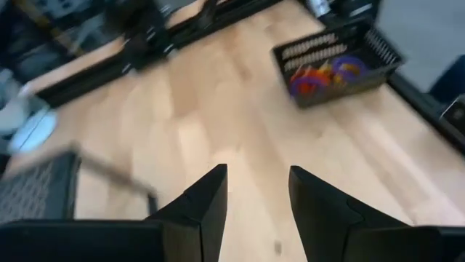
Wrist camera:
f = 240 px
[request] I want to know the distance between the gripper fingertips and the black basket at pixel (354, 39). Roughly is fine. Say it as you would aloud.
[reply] thirty-seven centimetres
